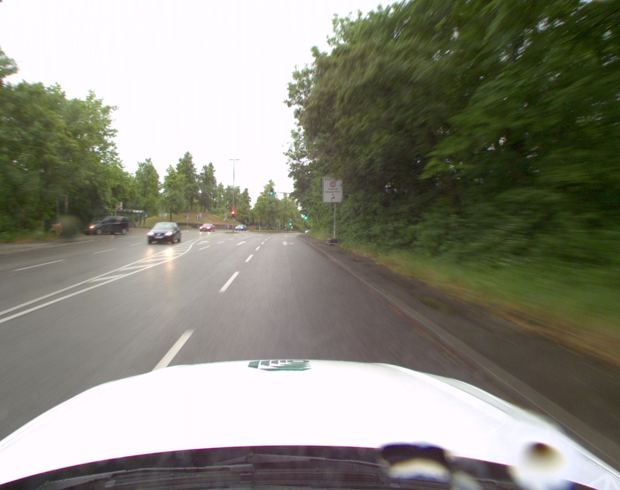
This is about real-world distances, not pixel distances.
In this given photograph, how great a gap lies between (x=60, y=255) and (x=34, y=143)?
8.06 metres

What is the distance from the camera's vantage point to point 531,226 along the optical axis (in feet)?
29.5

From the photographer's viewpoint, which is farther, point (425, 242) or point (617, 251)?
point (425, 242)

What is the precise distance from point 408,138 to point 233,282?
9.59 meters

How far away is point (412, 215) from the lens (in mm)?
14987

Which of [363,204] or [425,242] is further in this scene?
[363,204]

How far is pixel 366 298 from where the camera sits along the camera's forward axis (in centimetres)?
737

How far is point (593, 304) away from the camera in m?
4.96

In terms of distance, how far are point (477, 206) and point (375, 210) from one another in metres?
8.16

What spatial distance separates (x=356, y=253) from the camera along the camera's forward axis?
53.9 ft

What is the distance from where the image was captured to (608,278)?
6224mm

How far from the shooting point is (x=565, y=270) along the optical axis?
672 centimetres

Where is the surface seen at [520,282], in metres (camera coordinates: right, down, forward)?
(3.59, 0.61, 6.93)

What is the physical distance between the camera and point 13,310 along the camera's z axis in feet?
19.3

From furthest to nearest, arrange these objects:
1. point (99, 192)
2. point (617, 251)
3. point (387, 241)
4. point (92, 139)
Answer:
1. point (99, 192)
2. point (92, 139)
3. point (387, 241)
4. point (617, 251)

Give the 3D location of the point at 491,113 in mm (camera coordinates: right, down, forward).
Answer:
(4086, -2985, 8803)

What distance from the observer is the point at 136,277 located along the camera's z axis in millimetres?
9387

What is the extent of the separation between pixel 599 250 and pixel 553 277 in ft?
5.98

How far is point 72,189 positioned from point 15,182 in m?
10.5

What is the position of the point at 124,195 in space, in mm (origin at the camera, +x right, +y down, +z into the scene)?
(-25006, -6614, 47671)

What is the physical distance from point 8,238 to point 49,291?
1704 centimetres

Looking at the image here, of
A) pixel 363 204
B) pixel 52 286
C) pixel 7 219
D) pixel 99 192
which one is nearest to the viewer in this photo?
pixel 52 286

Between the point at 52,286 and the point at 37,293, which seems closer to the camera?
the point at 37,293
